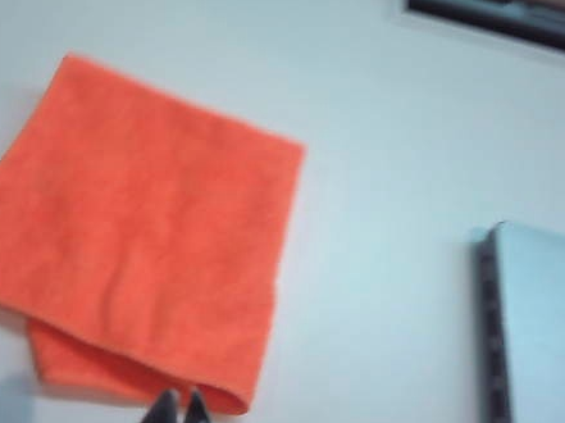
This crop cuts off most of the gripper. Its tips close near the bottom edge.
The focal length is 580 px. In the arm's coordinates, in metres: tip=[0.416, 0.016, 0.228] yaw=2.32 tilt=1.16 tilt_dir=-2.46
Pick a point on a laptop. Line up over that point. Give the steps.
Laptop: at (560, 354)
Spot straight below the gripper: below the image
Gap right in the image ≈ 0.208 m
Gap up in the image ≈ 0.088 m
Image right, in the arm's axes = (cos(yaw), sin(yaw)) = (cos(2.32), sin(2.32)) = (-0.681, 0.732)
Image up, in the arm's axes = (-sin(yaw), cos(yaw)) = (-0.732, -0.681)
Move = gap right · image right + gap up · image up = 0.208 · (-0.681, 0.732) + 0.088 · (-0.732, -0.681) = (-0.206, 0.092) m
Target = tip + move = (0.416, 0.016) + (-0.206, 0.092) = (0.210, 0.108) m
Length of the move = √((-0.206)² + 0.092²) = 0.226 m
Lined up before the move (within 0.02 m)? 0.226 ≥ 0.02, so no
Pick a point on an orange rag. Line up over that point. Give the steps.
Orange rag: at (126, 264)
Spot straight below the gripper: below the image
Gap right in the image ≈ -0.020 m
Gap up in the image ≈ 0.116 m
Image right, in the arm's axes = (cos(yaw), sin(yaw)) = (cos(2.32), sin(2.32)) = (-0.681, 0.732)
Image up, in the arm's axes = (-sin(yaw), cos(yaw)) = (-0.732, -0.681)
Move = gap right · image right + gap up · image up = -0.020 · (-0.681, 0.732) + 0.116 · (-0.732, -0.681) = (-0.071, -0.094) m
Target = tip + move = (0.416, 0.016) + (-0.071, -0.094) = (0.345, -0.078) m
Length of the move = √((-0.071)² + (-0.094)²) = 0.118 m
Lined up before the move (within 0.02 m)? 0.118 ≥ 0.02, so no
